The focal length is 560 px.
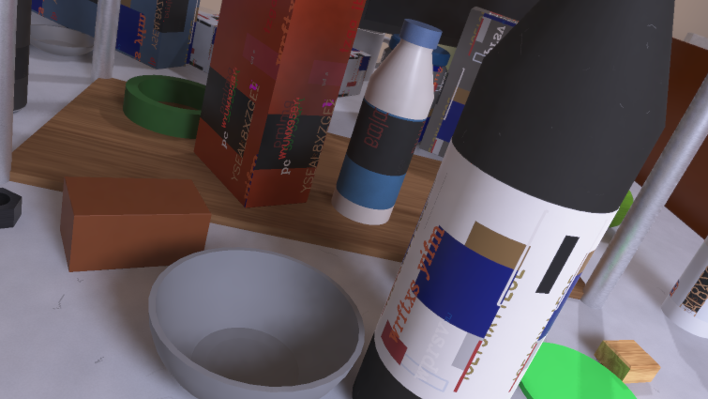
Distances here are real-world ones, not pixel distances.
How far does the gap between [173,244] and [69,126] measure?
191 mm

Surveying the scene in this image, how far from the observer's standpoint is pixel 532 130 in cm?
20.4

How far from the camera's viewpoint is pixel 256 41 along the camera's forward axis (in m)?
0.402

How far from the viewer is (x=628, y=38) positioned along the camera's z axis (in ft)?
0.639

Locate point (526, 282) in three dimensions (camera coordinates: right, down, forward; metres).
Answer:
(0.070, 0.033, 0.226)

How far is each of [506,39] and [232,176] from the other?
0.273 metres

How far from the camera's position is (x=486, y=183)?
219mm

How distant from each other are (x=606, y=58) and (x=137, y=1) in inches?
23.67

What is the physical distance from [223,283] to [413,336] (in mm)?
119

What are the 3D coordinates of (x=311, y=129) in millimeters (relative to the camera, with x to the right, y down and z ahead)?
(-32, -54, 430)

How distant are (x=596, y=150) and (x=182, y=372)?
0.187 metres

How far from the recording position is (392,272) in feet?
1.397

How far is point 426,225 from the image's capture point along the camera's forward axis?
0.249 meters

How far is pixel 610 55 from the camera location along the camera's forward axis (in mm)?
195

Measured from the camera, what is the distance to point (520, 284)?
0.226m

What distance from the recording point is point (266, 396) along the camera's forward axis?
234 mm

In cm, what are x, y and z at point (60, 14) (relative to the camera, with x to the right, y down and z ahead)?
(-37.0, -23.3, 71.1)
